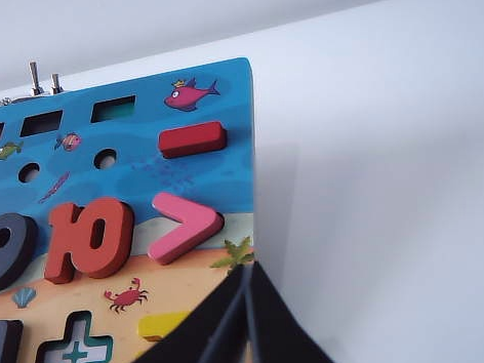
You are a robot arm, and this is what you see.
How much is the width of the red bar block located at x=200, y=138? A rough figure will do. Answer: 13 mm
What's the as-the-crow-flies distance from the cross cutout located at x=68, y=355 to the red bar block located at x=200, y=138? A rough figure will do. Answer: 111 mm
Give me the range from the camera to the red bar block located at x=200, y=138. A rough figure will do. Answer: 222 mm
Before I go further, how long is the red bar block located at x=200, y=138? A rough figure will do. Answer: 34 mm
